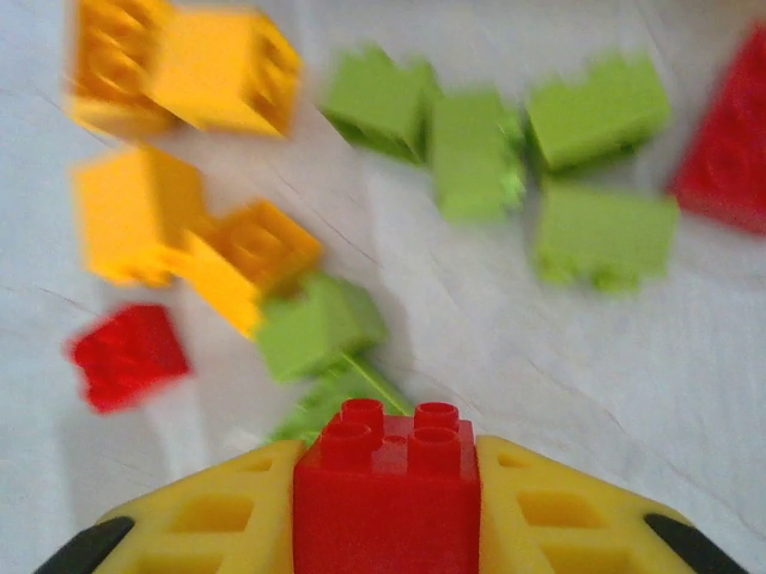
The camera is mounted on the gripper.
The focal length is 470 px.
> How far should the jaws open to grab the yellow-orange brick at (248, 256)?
0.04 m
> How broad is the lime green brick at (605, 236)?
0.03 m
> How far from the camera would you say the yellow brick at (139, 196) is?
0.16 m
